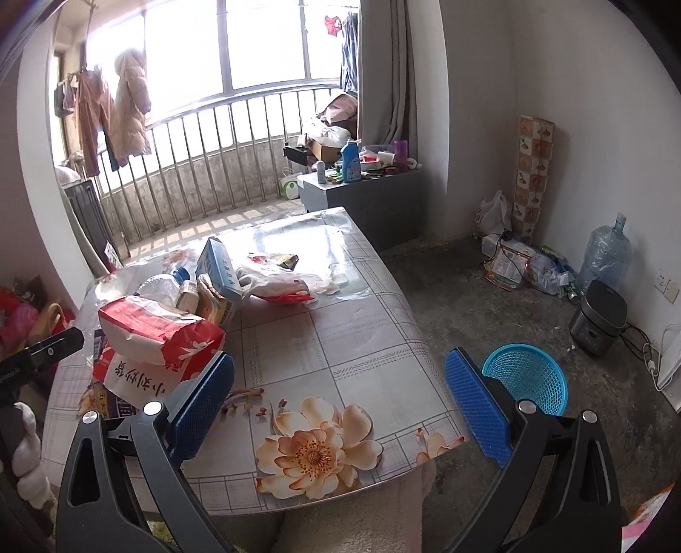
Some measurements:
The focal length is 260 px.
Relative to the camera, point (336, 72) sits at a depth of 202.2cm.
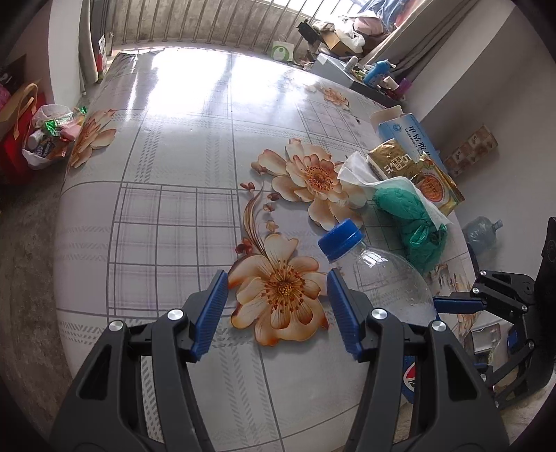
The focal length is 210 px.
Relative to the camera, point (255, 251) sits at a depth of 15.6cm.
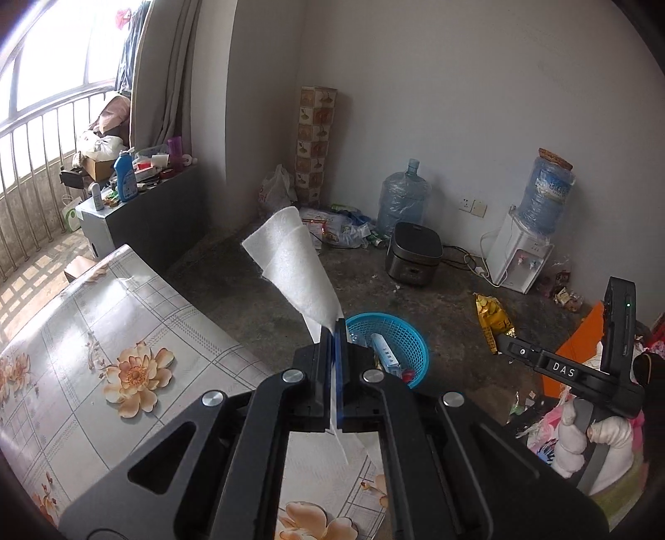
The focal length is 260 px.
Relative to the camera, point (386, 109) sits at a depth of 122.5cm.
